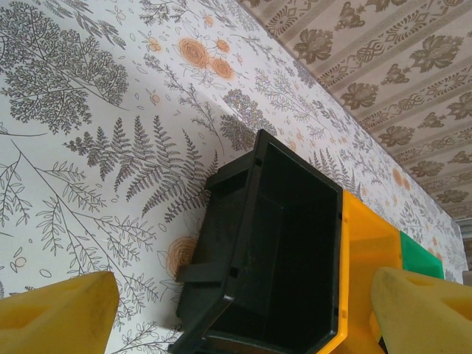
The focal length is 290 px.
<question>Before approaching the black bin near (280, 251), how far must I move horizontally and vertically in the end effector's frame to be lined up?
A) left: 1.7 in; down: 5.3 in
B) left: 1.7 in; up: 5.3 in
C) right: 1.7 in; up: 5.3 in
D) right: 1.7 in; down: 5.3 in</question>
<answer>D</answer>
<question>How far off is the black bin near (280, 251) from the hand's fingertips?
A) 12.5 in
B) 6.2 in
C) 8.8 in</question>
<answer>C</answer>
